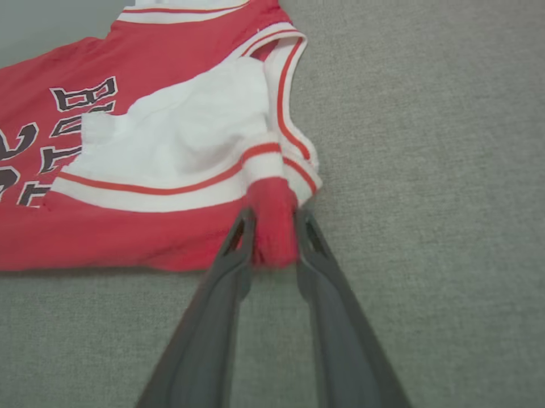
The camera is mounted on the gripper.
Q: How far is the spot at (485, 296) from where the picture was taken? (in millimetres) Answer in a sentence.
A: The camera is 111 mm from the spot at (485, 296).
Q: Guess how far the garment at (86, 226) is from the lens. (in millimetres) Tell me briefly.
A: Maybe 146 mm.
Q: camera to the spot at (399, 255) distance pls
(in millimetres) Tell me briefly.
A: 124 mm or so.
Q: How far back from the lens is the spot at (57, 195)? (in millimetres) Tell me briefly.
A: Close to 163 mm.
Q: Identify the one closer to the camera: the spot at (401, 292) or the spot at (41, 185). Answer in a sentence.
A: The spot at (401, 292) sits closer.
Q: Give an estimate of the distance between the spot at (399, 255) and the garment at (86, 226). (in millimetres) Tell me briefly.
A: 157 mm
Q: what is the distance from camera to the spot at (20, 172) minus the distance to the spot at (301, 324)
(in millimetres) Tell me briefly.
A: Around 74 mm, I think.
